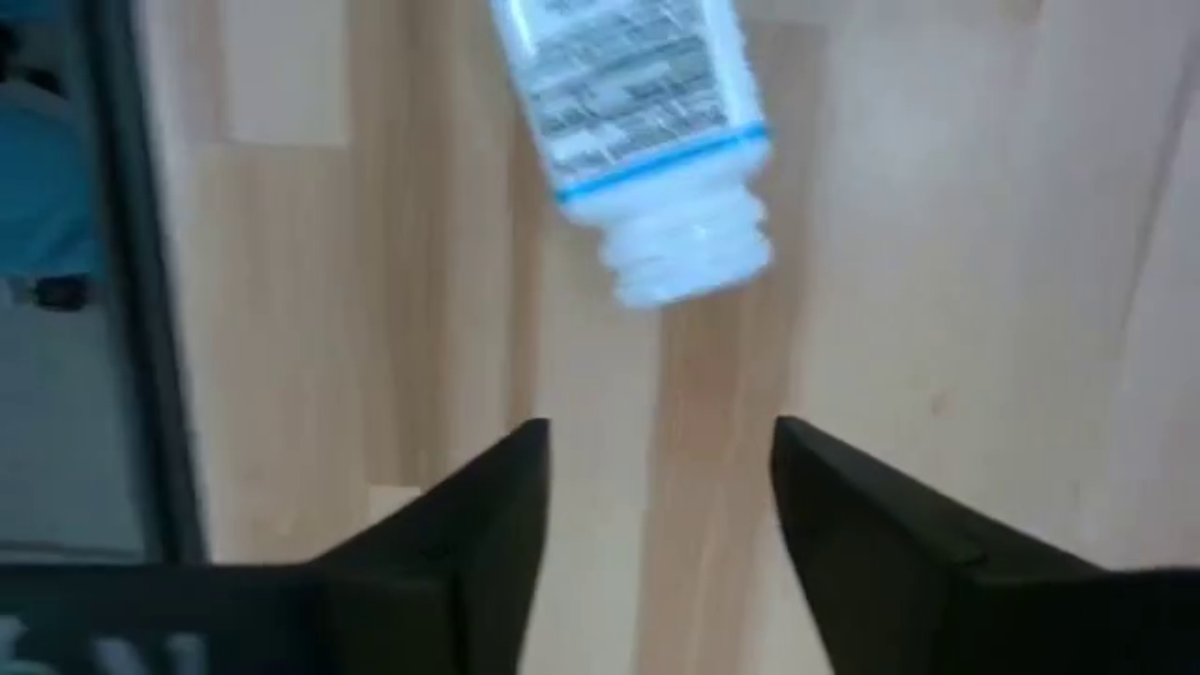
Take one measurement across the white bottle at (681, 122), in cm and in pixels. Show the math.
True size ≈ 4.6 cm
Endpoints: (542, 162), (758, 101)
Apparent size = √((758 − 542)² + (162 − 101)²) = 224 px
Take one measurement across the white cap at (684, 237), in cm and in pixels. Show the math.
True size ≈ 2.2 cm
Endpoints: (673, 196), (700, 294)
Apparent size = √((700 − 673)² + (294 − 196)²) = 102 px
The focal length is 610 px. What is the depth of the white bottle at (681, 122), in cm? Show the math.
Distance from the camera = focal length × true size ÷ apparent size = 610 × 4.6 ÷ 224 = 12.5 cm
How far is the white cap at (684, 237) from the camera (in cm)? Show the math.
Distance from the camera = focal length × true size ÷ apparent size = 610 × 2.2 ÷ 102 = 13.2 cm
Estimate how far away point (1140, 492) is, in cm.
18.8
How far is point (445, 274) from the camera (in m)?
0.170
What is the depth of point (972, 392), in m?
0.180
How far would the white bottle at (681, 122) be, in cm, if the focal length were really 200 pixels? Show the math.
Distance from the camera = focal length × true size ÷ apparent size = 200 × 4.6 ÷ 224 = 4.1 cm
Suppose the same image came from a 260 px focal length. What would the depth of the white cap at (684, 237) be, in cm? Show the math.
Distance from the camera = focal length × true size ÷ apparent size = 260 × 2.2 ÷ 102 = 5.6 cm
